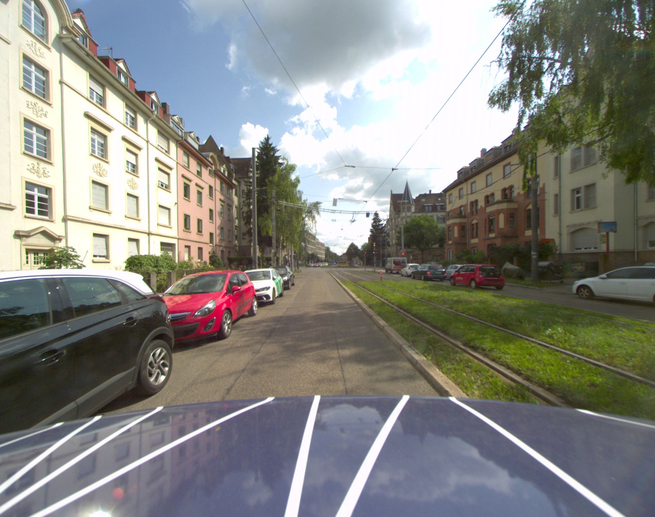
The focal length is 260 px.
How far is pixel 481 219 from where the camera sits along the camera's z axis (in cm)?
3890

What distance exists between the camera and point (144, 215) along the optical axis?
20.0m

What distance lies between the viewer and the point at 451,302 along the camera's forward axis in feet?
33.0

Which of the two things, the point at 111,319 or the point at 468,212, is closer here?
the point at 111,319

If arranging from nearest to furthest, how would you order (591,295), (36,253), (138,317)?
(138,317) < (591,295) < (36,253)

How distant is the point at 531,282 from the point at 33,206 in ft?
99.1

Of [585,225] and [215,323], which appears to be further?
[585,225]

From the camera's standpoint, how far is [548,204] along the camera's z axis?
27721 millimetres

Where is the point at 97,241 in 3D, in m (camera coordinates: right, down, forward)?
(-14.37, -1.08, 15.83)

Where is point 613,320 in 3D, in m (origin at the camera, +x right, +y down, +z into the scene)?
(8.48, 1.85, 8.11)

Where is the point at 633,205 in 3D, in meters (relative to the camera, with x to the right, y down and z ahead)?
(22.34, -3.88, 20.25)

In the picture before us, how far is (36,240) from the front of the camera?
1218 cm

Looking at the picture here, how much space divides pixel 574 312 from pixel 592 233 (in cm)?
2002

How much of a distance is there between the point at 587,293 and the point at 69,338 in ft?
53.6

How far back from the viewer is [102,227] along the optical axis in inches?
627

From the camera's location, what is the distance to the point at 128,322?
2876 mm

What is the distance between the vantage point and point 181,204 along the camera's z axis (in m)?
25.5

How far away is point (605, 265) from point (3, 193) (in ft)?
104

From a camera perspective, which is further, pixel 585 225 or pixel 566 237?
pixel 566 237

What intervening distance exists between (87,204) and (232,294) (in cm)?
1536

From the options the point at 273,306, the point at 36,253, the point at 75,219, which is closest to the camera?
the point at 273,306

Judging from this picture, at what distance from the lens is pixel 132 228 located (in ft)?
61.1

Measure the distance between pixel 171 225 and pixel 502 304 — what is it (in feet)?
83.2
